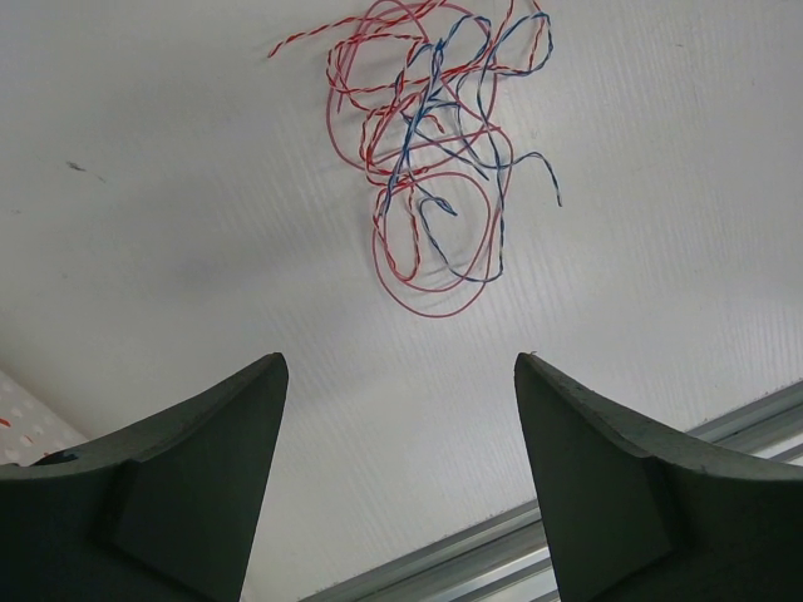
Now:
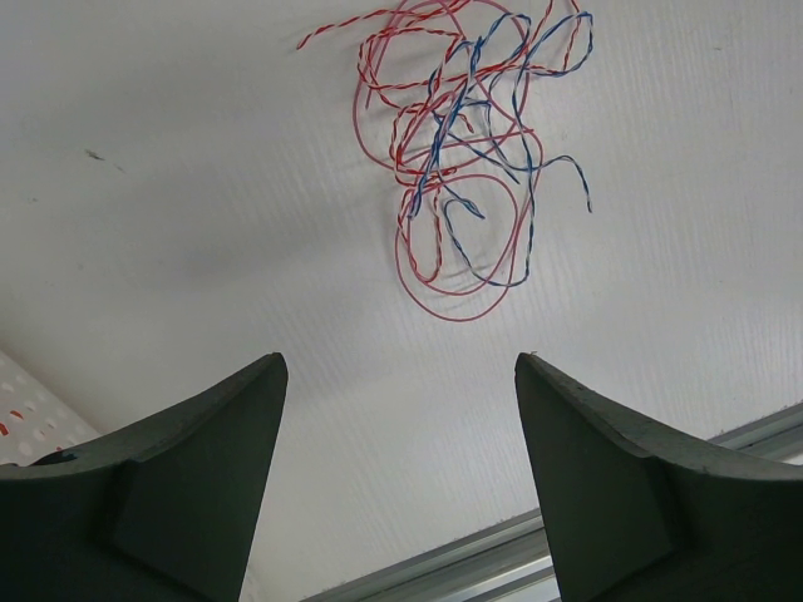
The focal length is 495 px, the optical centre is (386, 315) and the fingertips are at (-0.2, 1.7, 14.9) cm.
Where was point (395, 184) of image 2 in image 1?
[369, 186]
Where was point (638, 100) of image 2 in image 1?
[604, 97]
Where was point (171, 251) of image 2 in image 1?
[157, 260]
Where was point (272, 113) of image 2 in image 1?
[248, 120]
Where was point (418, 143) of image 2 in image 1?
[391, 145]
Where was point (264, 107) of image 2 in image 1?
[240, 115]
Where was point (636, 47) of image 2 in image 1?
[600, 45]
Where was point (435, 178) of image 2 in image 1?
[407, 177]
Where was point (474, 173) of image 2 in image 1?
[445, 171]
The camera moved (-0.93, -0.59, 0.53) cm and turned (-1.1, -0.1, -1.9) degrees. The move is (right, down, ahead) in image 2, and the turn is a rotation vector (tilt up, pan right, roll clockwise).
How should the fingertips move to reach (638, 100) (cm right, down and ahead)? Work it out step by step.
Match in image 1: (604, 97)
Lens distortion: small
Corrected for the turn = (604, 97) rotated by (1.1, 0.1, 1.9) degrees = (614, 93)
Parallax in x = 614 - 638 = -24 px
Pixels from centre = 614 - 386 = 228 px
Depth = (focal length * move right - pixels from centre * move ahead) / parallax = (495 * (-0.93) - 228 * 0.53) / (-24) = (-460.35 - 120.84) / (-24) = -581.19 / (-24) = 24.2 cm
Right of the camera ≈ 12.7 cm
Down from the camera ≈ -10.8 cm
Offset = (right, down, depth) - fingertips = (12.7, -10.8, 24.2) - (-0.2, 1.7, 14.9) = (12.9, -12.5, 9.3) cm
Between the fingers? no
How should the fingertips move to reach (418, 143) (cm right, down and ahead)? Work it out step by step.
Match in image 1: (391, 145)
Lens distortion: small
Corrected for the turn = (391, 145) rotated by (1.1, 0.1, 1.9) degrees = (398, 135)
Parallax in x = 398 - 418 = -20 px
Pixels from centre = 398 - 386 = 12 px
Depth = (focal length * move right - pixels from centre * move ahead) / parallax = (495 * (-0.93) - 12 * 0.53) / (-20) = (-460.35 - 6.36) / (-20) = -466.71 / (-20) = 23.3 cm
Right of the camera = (x - centre x) * depth / focal length = (418 - 386) * 23.3 / 495 = 1.5 cm
Down from the camera = (y - centre y) * depth / focal length = (143 - 315) * 23.3 / 495 = -8.1 cm
Offset = (right, down, depth) - fingertips = (1.5, -8.1, 23.3) - (-0.2, 1.7, 14.9) = (1.7, -9.8, 8.4) cm
Between the fingers? no
